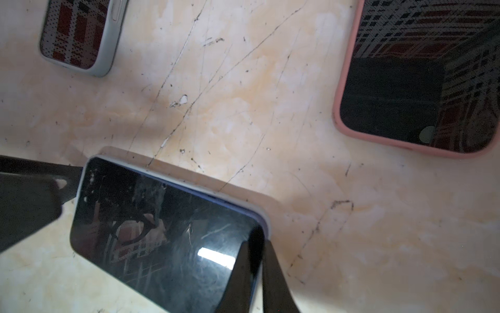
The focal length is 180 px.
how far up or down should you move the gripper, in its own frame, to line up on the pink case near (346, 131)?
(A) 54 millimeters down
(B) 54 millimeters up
(B) 54 millimeters up
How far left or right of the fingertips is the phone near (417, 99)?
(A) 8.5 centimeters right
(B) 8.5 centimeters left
(A) 8.5 centimeters right
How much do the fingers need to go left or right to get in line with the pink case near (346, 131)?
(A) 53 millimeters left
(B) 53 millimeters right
(B) 53 millimeters right
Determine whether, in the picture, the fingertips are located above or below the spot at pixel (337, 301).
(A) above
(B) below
(A) above
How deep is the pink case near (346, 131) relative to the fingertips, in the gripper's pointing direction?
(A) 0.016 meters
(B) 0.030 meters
(B) 0.030 meters
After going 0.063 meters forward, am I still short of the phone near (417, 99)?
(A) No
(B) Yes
(A) No
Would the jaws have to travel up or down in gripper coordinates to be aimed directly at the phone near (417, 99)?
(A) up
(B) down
(A) up
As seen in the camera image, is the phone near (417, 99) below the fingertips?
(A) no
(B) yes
(A) no
